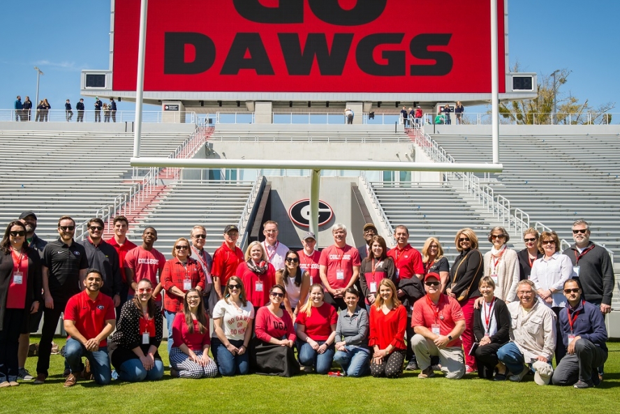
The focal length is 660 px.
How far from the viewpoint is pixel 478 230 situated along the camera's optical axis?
1413 cm

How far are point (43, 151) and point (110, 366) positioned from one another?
1690 centimetres

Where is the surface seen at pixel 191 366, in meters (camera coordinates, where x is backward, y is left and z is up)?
(-5.65, 1.02, -1.38)

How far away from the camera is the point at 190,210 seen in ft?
51.0

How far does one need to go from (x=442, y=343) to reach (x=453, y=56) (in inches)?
96.7

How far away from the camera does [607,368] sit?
6447 millimetres

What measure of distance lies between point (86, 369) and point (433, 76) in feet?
12.4

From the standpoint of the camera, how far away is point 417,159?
2001 centimetres

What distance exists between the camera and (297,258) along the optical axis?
635 centimetres

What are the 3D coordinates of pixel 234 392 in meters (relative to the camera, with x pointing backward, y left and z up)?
(-4.99, 0.58, -1.41)

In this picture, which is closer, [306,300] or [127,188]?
[306,300]

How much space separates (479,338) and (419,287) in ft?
2.44

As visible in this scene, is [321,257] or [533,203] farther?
[533,203]

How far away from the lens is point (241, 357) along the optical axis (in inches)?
233

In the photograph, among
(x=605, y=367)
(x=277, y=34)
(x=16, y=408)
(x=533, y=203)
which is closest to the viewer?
(x=16, y=408)

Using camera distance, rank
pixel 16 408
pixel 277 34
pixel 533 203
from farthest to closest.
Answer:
1. pixel 533 203
2. pixel 277 34
3. pixel 16 408

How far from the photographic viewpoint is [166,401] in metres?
4.61

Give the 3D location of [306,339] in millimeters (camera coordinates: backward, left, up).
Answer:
(-6075, 36, -1229)

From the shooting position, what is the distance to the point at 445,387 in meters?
5.25

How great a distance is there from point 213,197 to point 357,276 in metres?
10.4

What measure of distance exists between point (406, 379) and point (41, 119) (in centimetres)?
2193

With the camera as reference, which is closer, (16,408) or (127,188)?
(16,408)

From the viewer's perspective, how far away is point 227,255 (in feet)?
22.0
